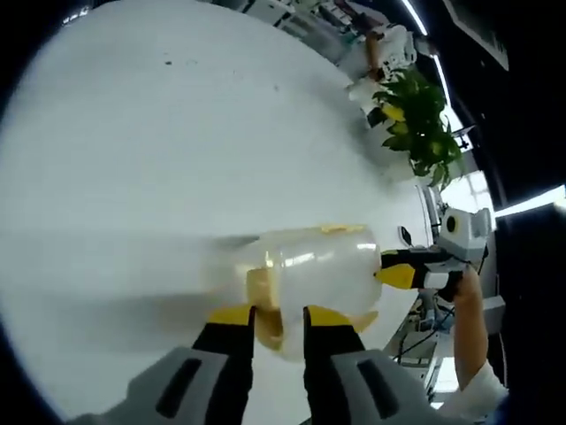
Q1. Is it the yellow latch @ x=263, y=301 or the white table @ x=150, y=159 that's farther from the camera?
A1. white table

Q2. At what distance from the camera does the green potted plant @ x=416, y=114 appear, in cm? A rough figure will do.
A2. 31

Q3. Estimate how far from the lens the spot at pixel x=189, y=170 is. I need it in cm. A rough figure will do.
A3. 17

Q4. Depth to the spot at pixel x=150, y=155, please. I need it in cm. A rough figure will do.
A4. 15

